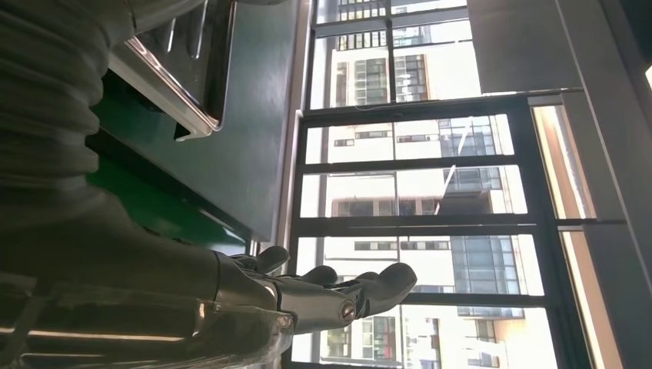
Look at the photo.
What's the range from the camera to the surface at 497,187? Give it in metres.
1.8 meters.
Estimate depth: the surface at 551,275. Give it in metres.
1.6 meters.
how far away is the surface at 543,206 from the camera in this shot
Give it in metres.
1.7 meters.
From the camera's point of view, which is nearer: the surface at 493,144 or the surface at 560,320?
The surface at 560,320.
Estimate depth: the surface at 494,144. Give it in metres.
1.9 meters.
